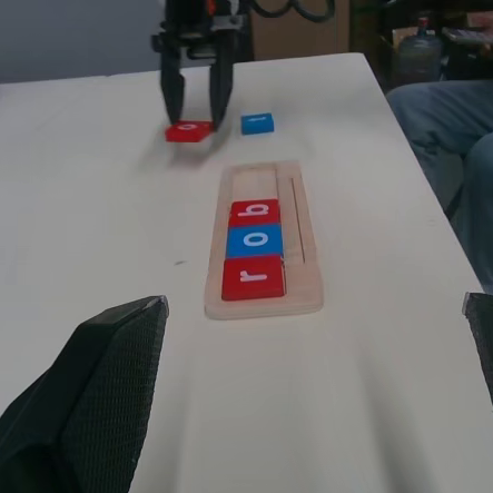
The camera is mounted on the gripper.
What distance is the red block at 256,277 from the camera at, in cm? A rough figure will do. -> Around 23 cm.
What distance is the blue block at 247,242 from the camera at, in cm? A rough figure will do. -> Around 26 cm.
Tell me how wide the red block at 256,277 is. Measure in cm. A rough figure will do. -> Just about 3 cm.
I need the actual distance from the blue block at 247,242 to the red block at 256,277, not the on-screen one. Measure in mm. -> Roughly 35 mm in a straight line.
